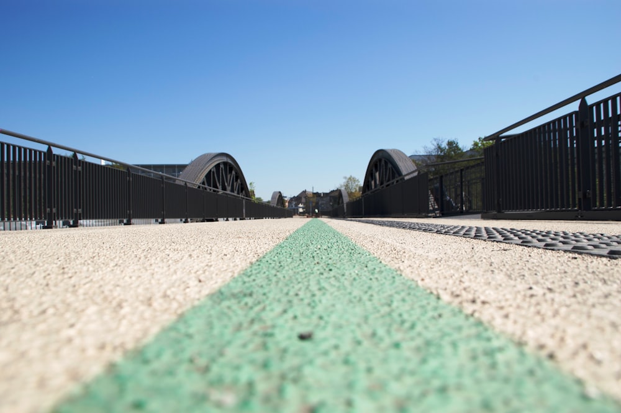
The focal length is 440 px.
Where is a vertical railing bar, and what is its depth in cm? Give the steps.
Location: (608, 151)
Endpoints: (608, 99), (609, 207)
Apparent size = √((609 − 608)² + (207 − 99)²) = 108 px
Actual size ≈ 105.6 cm
Depth = focal length × actual size ÷ apparent size = 440 × 105.6 ÷ 108 = 430.2 cm
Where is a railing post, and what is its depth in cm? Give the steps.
Location: (584, 156)
Endpoints: (583, 97), (585, 209)
Apparent size = √((585 − 583)² + (209 − 97)²) = 112 px
Actual size ≈ 114.4 cm
Depth = focal length × actual size ÷ apparent size = 440 × 114.4 ÷ 112 = 449.4 cm
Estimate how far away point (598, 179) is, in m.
4.391
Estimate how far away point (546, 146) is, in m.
5.018
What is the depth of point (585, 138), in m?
4.511
